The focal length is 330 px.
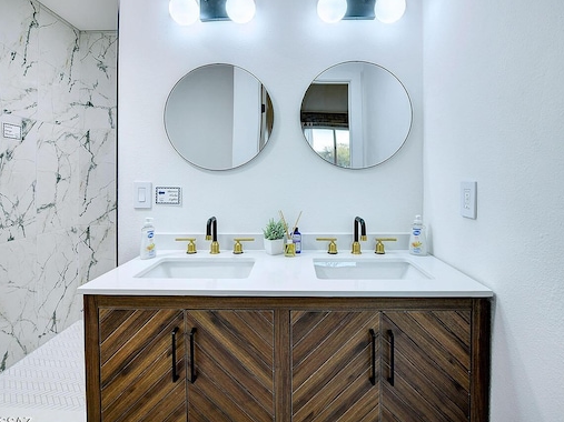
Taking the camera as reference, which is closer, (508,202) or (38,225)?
(508,202)

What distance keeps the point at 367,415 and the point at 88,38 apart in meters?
3.35

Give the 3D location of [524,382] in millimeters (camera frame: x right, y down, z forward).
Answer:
(687, 486, 931)

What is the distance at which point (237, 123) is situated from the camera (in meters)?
1.73

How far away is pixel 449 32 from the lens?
137cm

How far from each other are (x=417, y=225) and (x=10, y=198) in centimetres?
249

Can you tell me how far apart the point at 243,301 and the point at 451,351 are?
72 centimetres

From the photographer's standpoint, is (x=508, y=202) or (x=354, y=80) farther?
(x=354, y=80)

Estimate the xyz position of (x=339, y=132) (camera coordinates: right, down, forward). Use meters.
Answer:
(0.30, -0.40, 1.70)

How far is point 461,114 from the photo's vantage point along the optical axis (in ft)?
4.25

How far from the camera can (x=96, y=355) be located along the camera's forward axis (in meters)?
1.18

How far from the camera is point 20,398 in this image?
1.92m

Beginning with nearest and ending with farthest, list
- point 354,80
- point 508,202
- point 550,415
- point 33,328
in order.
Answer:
point 550,415, point 508,202, point 354,80, point 33,328

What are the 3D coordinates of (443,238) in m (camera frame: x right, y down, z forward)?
(0.73, 0.12, 1.49)

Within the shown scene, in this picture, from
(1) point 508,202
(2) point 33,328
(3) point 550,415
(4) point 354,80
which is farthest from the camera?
(2) point 33,328

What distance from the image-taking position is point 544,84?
844mm

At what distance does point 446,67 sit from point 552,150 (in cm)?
75

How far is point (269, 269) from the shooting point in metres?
1.40

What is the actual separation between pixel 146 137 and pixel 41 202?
132 cm

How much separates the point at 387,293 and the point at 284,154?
92 cm

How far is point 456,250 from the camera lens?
1362 mm

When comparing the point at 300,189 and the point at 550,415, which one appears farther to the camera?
the point at 300,189

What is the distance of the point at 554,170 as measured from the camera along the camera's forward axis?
812 mm
